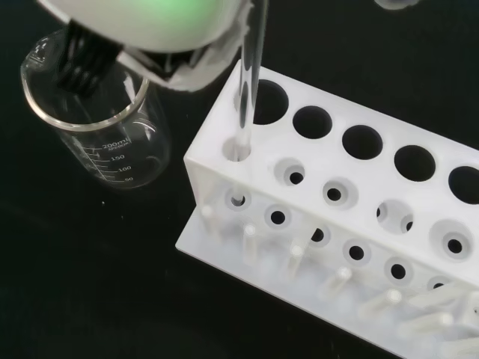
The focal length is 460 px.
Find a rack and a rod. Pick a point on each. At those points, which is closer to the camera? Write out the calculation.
Rack: pixel (352, 224), depth: about 22.4 cm
Rod: pixel (248, 67), depth: about 18.0 cm
Depths: 18.0 < 22.4
Answer: rod
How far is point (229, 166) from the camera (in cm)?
23.7
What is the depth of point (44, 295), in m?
0.299
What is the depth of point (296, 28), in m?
0.378
